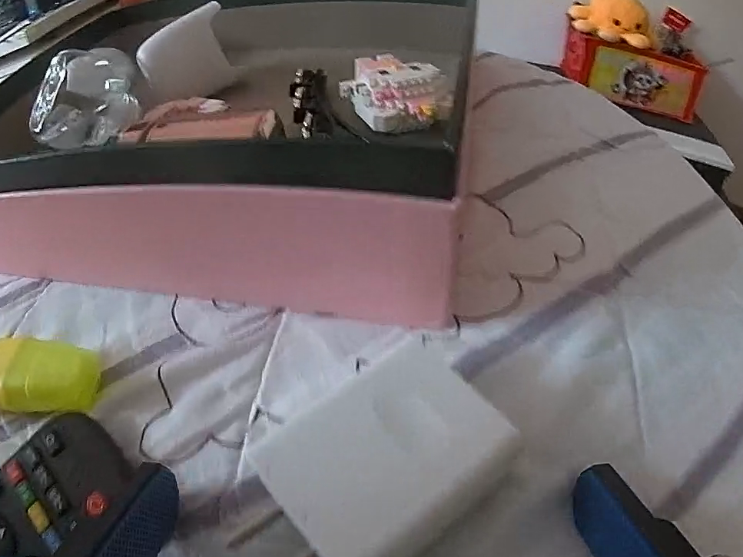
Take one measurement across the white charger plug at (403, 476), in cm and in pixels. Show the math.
Actual size ≈ 3.9 cm
Edge pixels: (332, 386), (447, 531)
Apparent size = √((447 - 332)² + (531 - 386)²) = 185 px
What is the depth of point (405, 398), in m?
0.10
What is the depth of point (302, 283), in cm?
13.2
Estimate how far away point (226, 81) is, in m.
0.23
